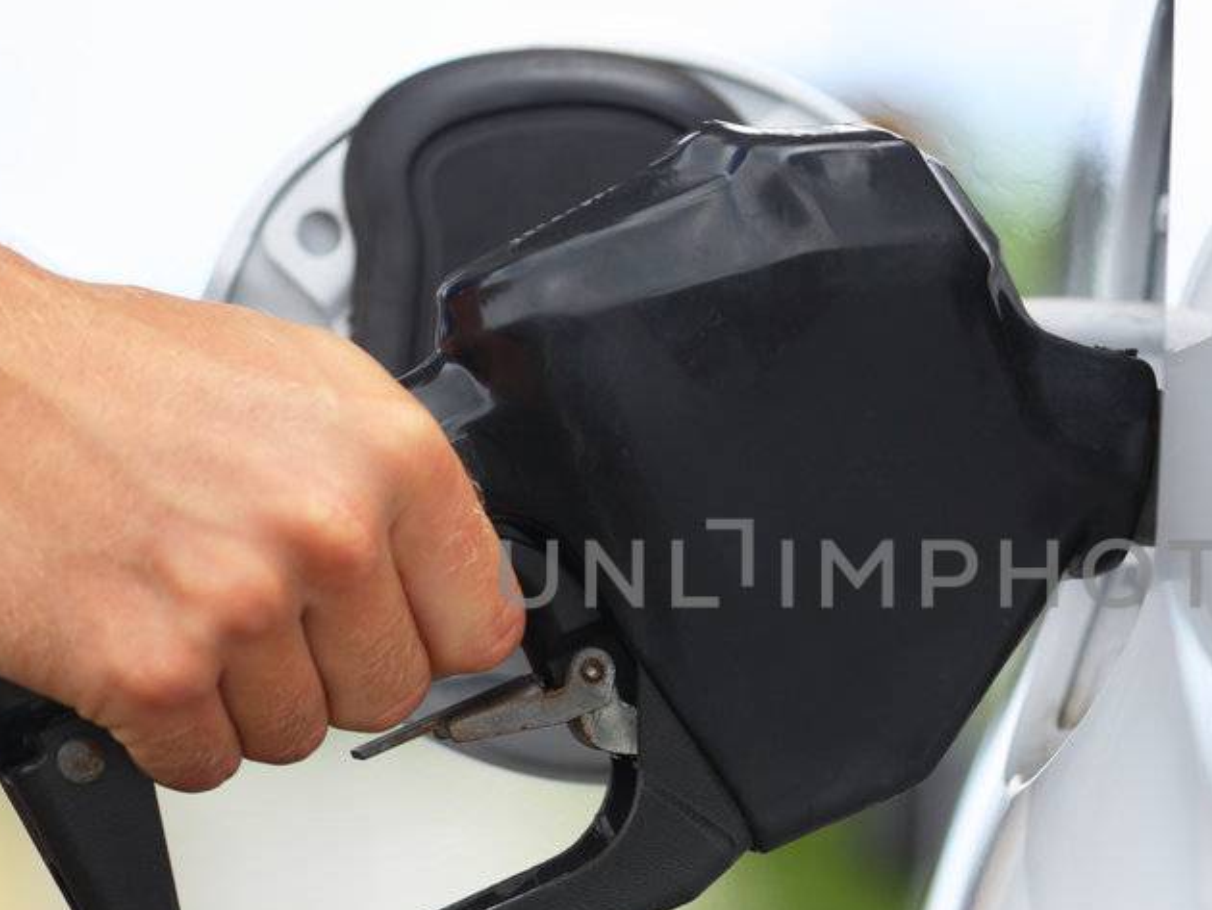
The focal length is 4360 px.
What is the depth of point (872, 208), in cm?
93.7
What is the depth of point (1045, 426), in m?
0.937
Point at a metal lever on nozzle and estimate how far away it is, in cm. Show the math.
Position in the image: (528, 712)
Edge pixels: (353, 747), (630, 703)
Span in the image = √((630 - 353)² + (747 - 703)²) = 280 px
Actual span ≈ 6.3 cm
Depth = focal length × actual span / span in the image = 4360 × 6.3 / 280 = 98.1 cm
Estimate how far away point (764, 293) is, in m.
0.932
